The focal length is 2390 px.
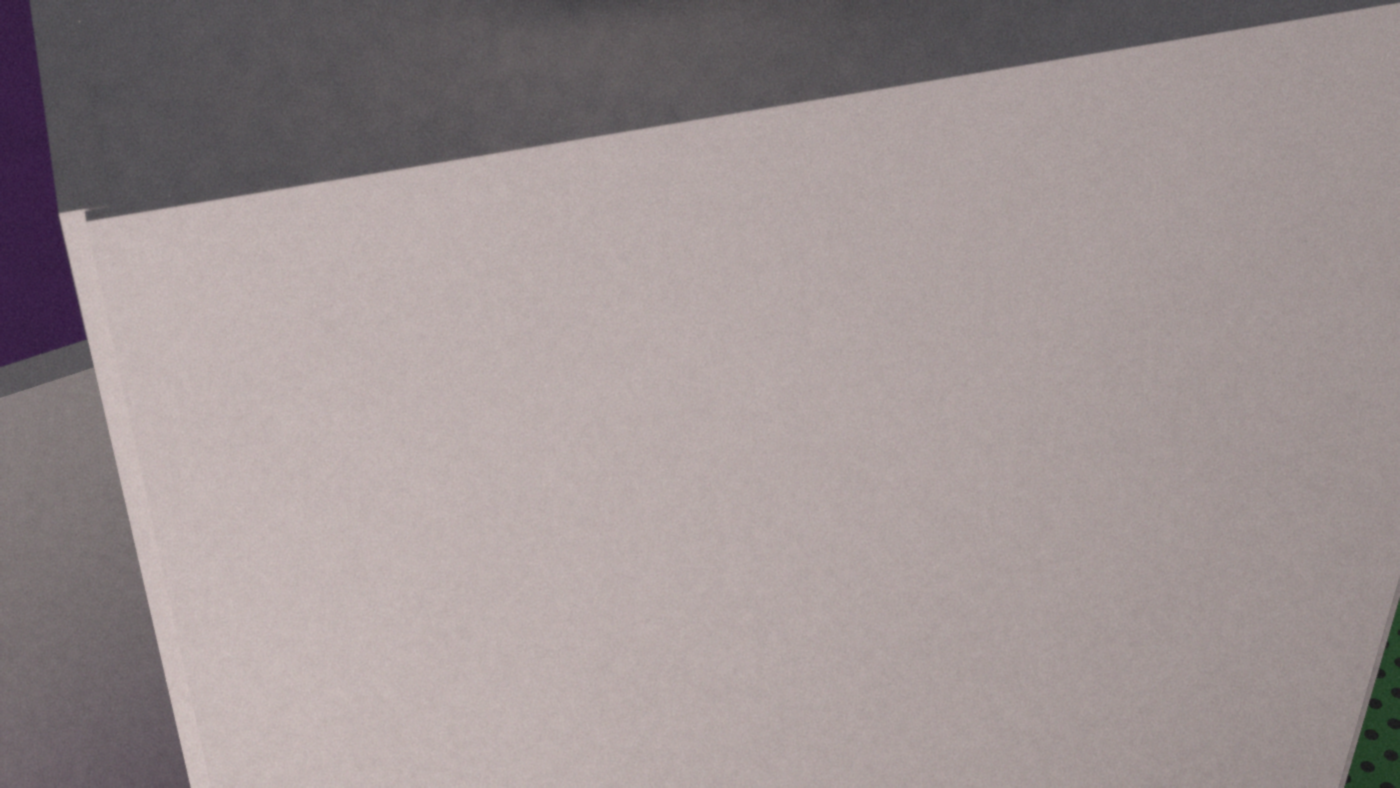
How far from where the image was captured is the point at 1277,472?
62.8cm

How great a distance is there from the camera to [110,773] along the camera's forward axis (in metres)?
1.25

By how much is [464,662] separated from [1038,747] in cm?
18.3

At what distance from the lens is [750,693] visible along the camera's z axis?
629mm

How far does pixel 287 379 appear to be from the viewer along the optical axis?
51.4 cm

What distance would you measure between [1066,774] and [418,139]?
12.05 inches

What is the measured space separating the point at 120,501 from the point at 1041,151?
71.0cm

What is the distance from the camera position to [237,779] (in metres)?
0.59

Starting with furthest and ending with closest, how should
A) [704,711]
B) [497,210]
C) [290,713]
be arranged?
[704,711], [290,713], [497,210]

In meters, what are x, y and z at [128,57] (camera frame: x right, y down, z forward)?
(-0.123, -0.073, 0.515)

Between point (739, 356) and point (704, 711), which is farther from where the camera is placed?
point (704, 711)

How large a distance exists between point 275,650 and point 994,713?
20.8 cm

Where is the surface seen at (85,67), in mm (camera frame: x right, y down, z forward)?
(-132, -70, 511)

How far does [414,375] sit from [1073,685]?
0.23 meters

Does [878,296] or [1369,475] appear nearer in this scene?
[878,296]

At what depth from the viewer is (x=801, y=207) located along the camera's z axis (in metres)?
0.52

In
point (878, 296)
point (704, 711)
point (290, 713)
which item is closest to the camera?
point (878, 296)

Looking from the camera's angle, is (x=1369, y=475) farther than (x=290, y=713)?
Yes

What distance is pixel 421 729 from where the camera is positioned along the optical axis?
23.70 inches

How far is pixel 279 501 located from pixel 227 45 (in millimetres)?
102

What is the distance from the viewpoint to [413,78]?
509mm

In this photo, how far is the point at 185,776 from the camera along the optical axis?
127.9 cm

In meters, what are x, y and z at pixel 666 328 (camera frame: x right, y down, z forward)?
(-0.007, -0.015, 0.535)
